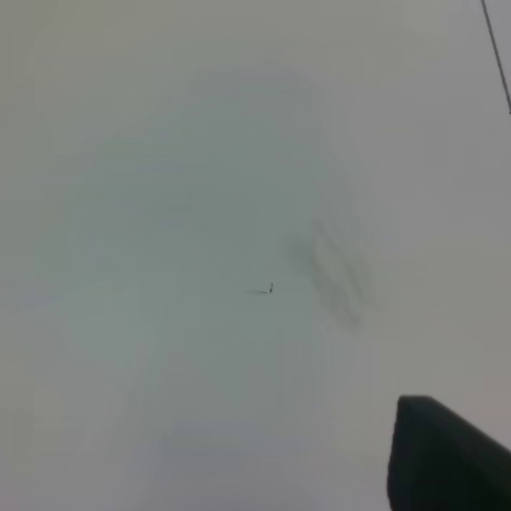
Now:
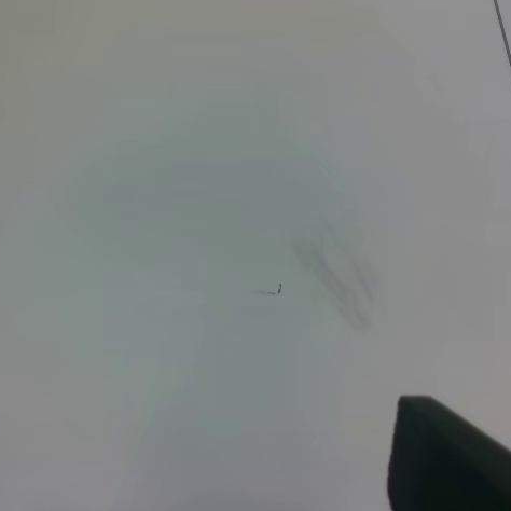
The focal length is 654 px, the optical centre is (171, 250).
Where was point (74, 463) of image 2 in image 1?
[67, 466]
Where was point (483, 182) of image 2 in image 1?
[475, 181]
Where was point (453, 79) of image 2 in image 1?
[444, 77]
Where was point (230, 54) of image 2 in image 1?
[221, 52]
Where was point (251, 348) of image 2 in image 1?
[245, 349]
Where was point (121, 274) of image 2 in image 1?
[113, 275]
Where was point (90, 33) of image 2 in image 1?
[80, 32]
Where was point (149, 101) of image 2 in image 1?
[140, 100]
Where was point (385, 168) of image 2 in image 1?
[377, 167]
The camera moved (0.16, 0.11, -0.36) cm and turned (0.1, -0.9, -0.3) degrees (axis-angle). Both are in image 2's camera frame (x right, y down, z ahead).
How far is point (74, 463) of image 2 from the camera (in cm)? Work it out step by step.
Match in image 1: (67, 466)
Lens distortion: small
With the camera's turn undone = (67, 466) rotated by (-0.1, 0.9, 0.3) degrees = (76, 466)
Disparity in y = 466 - 463 = 3 px, too small to triangulate
Estimated depth: about 35.8 cm
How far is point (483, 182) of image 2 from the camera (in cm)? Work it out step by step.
Match in image 1: (475, 181)
Lens distortion: small
With the camera's turn undone = (475, 181) rotated by (-0.1, 0.9, 0.3) degrees = (488, 183)
Disparity in x = 488 - 483 = 5 px, too small to triangulate
Estimated depth: about 45.8 cm
